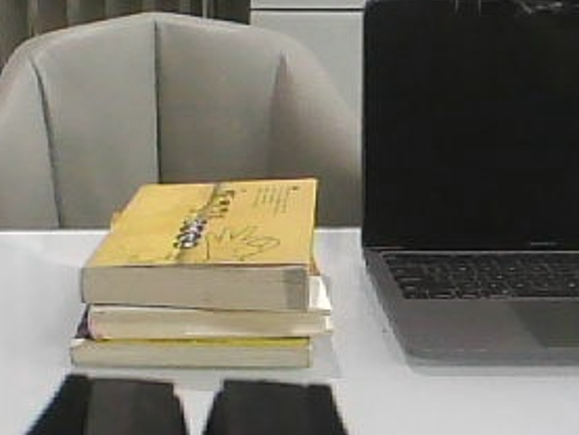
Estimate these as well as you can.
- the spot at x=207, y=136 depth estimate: 120.5 centimetres
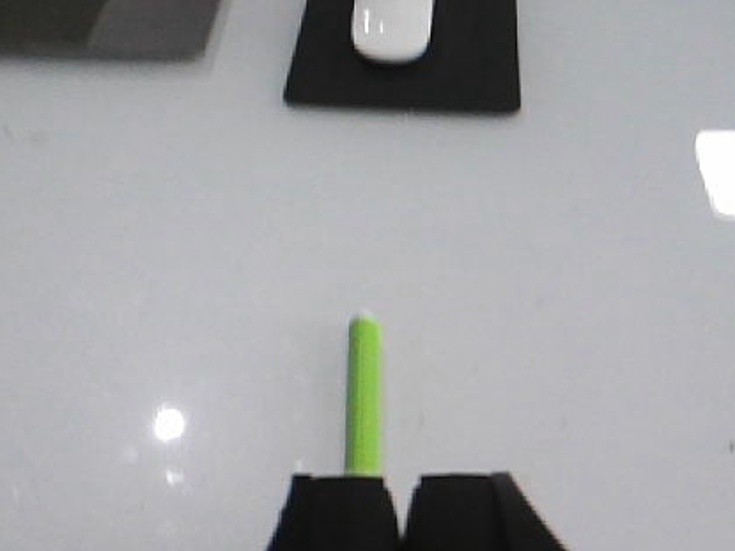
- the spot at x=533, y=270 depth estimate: 49.5 centimetres
